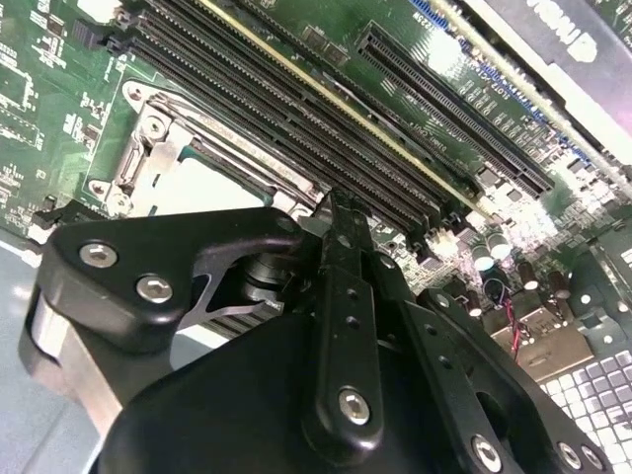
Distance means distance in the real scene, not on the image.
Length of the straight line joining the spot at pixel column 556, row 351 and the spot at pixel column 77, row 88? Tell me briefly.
Just about 0.233 m.
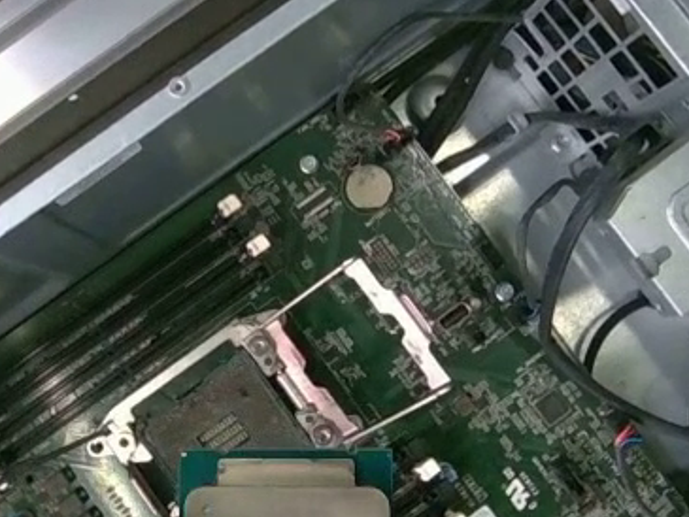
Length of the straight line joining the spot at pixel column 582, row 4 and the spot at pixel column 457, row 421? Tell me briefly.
Just about 0.172 m.
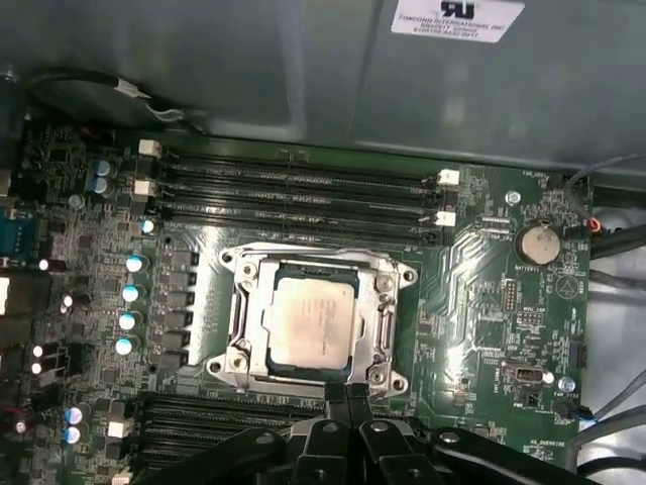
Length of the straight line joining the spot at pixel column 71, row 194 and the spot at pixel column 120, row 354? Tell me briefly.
Just about 0.087 m.
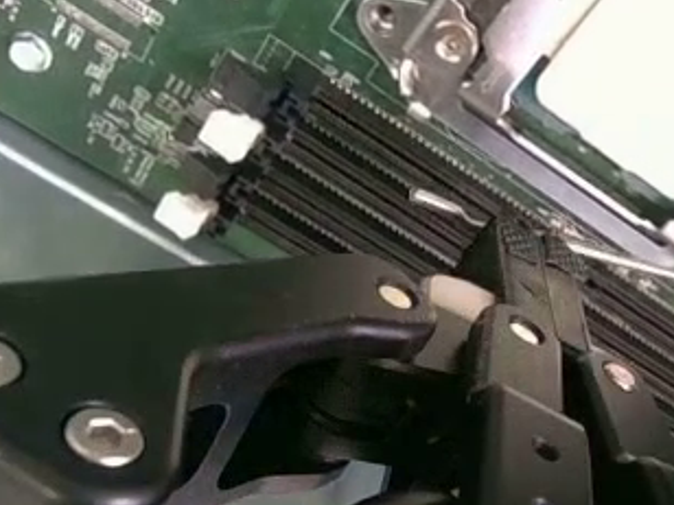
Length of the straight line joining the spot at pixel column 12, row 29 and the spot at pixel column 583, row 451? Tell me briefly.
Just about 0.139 m.
